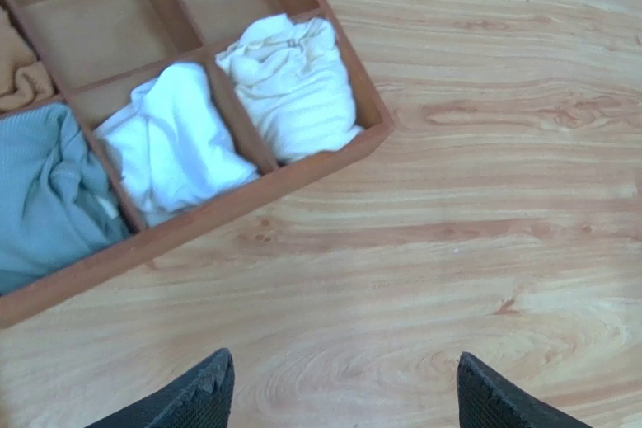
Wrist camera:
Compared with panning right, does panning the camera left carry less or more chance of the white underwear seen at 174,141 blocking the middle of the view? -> More.
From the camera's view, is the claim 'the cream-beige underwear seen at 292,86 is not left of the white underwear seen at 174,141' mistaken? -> No.
